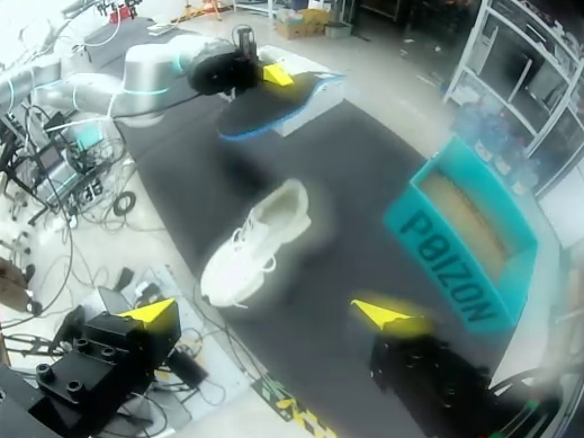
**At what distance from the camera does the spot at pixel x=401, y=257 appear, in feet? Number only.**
1.7

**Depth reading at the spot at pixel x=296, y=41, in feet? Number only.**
8.6

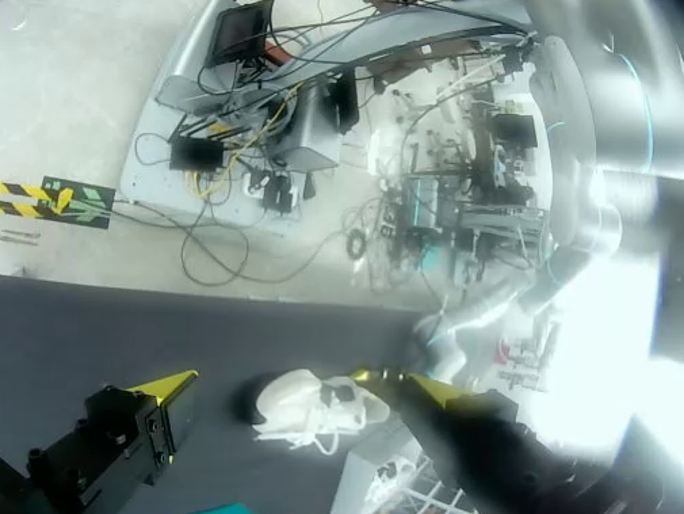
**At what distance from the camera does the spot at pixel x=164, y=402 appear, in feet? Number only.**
0.2

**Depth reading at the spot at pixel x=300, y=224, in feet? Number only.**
4.8

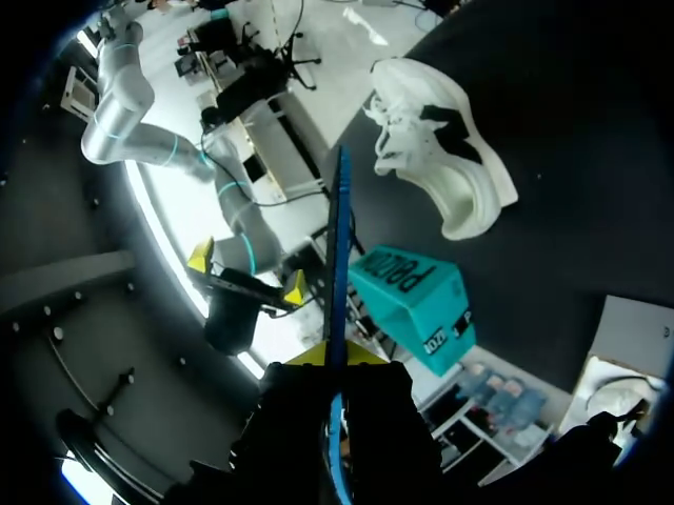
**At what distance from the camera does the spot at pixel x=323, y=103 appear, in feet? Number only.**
6.0

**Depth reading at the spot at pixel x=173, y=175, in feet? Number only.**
8.2

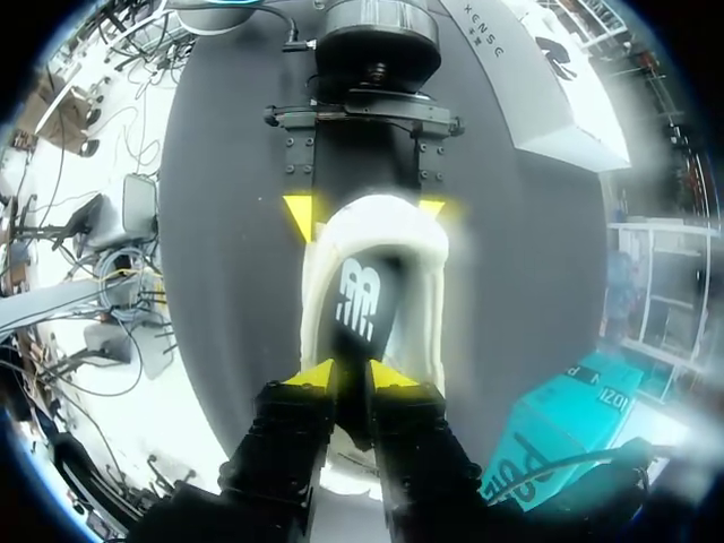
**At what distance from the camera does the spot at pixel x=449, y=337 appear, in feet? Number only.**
0.7

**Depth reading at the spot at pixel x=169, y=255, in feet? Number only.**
0.6

